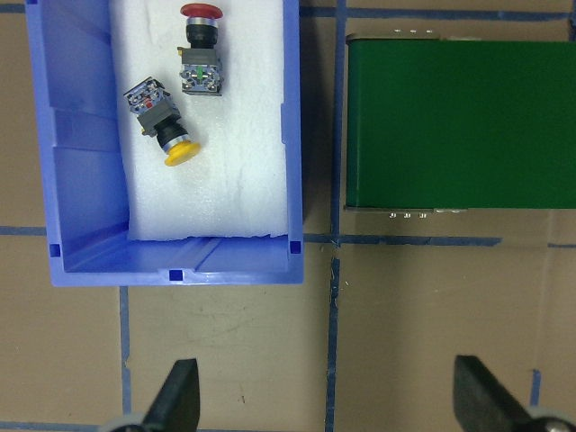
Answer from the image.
> Which way must you shift to be aligned with the blue bin at <91, 249>: left or right?
left
> distance left right from fingers to the red button at <212, 13>? Roughly is fine.
left by 86 millimeters
> How much do I need to move up or down, in my own frame, to center the gripper on the red button at <212, 13>? Roughly is fine.
up by 219 millimeters
> By how much should the gripper move forward to bring its tips level with the blue bin at <91, 249>? Roughly is fine.
212 millimeters
